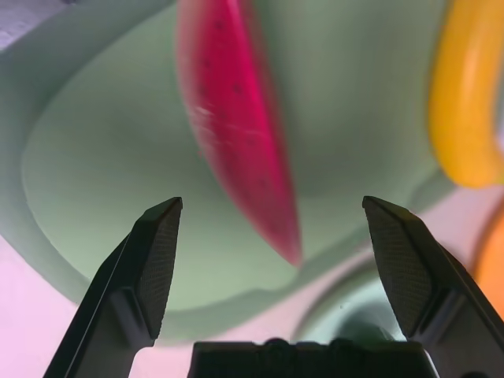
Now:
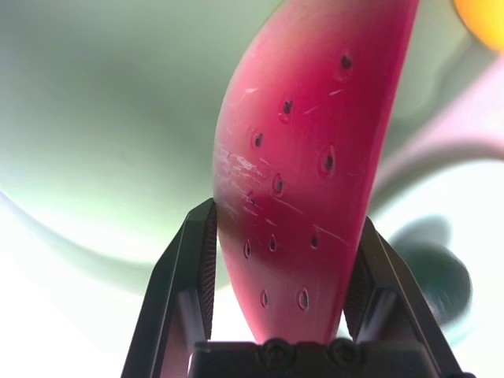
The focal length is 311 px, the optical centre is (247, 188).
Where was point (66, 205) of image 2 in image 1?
[85, 255]
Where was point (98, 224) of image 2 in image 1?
hidden
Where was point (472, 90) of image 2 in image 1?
[437, 216]
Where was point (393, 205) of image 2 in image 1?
[362, 298]
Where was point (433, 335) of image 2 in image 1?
on the gripper
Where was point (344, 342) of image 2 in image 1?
on the gripper
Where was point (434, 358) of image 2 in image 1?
on the gripper
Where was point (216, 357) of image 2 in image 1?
on the gripper
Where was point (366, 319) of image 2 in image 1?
on the gripper
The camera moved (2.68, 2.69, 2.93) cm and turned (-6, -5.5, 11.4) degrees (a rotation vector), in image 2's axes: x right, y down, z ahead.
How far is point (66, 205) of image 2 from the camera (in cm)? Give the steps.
Match in image 1: (85, 255)
Lens distortion: small
Without the rotation = (85, 255) rotated by (6, 5.5, -11.4) degrees = (136, 245)
Disparity in x = 136 − 66 = 70 px
Pixels from centre = 136 − 247 = -111 px
Depth = (focal length × move right − pixels from centre × move ahead) ÷ disparity = (311 × 2.68 − (-111) × 2.93) ÷ 70 = (833.48 − (-325.23)) ÷ 70 = 1158.71 ÷ 70 = 16.6 cm
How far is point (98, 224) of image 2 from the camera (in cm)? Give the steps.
Match in image 1: hidden, so can't triangulate
Estimated depth ≈ 17.3 cm
